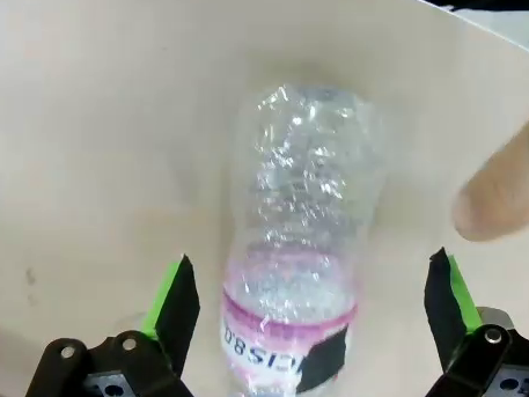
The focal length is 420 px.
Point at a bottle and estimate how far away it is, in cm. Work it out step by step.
Position in the image: (307, 183)
Edges: (234, 242), (354, 252)
Size in the image = √((354 - 234)² + (252 - 242)²) = 120 px
Real size ≈ 4.1 cm
Depth = focal length × real size / size in the image = 420 × 4.1 / 120 = 14.3 cm
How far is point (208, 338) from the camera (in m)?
0.188
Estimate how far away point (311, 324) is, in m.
0.132
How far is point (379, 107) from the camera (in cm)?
16.8
